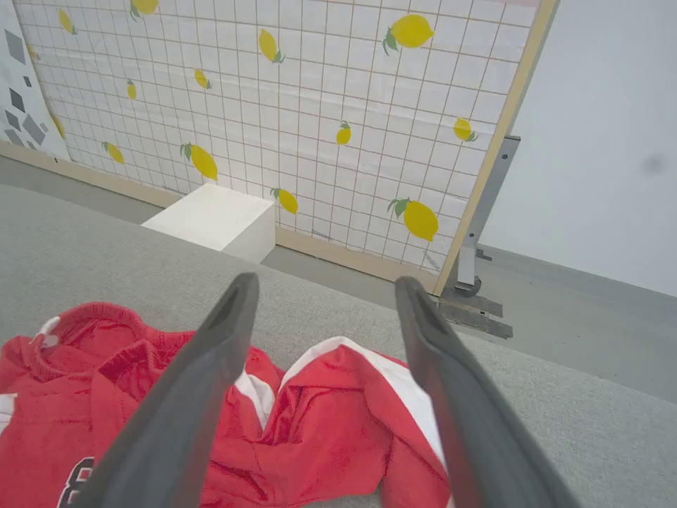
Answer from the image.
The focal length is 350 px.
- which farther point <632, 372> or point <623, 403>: Point <632, 372>.
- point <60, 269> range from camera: 33.1 cm.
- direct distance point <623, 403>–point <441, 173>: 50.4 cm.
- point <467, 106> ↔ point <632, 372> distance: 68.5 cm.
